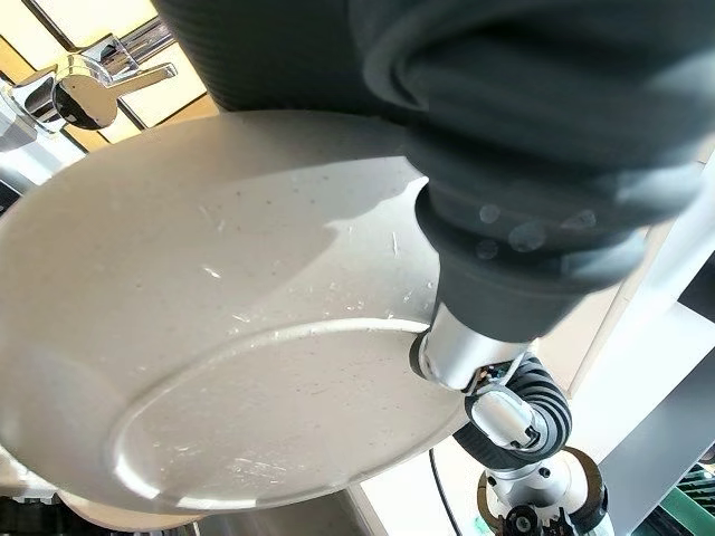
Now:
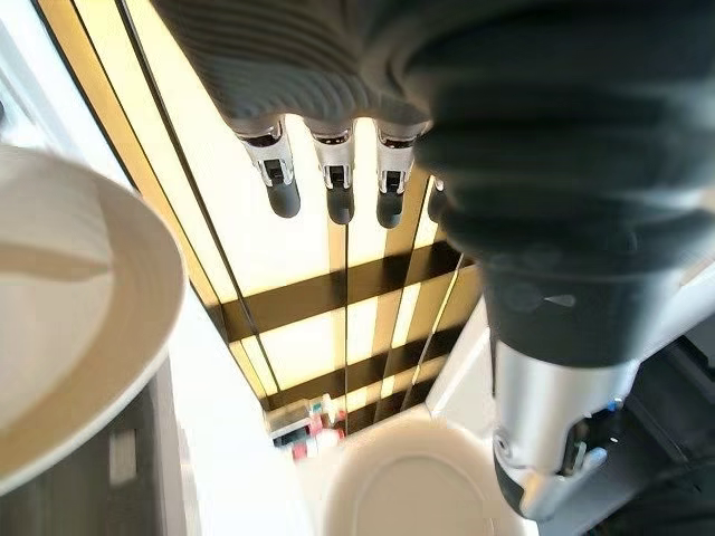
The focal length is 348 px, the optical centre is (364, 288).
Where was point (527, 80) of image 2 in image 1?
on the gripper
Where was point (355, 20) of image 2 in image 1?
on the gripper
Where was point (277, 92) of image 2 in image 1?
moved
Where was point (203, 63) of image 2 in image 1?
on the gripper
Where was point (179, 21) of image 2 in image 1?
on the gripper
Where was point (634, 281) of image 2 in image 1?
on the gripper
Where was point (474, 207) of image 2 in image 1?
on the gripper
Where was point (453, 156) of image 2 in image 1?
on the gripper
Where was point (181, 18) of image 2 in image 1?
on the gripper
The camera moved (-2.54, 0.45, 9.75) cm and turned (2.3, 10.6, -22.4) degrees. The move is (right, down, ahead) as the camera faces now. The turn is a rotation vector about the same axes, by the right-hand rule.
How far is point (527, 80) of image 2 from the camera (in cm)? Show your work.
In image 1: it moves with the camera, so can't triangulate
Depth ≈ 4.8 cm
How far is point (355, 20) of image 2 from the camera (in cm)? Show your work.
In image 1: it moves with the camera, so can't triangulate
Depth ≈ 5.5 cm
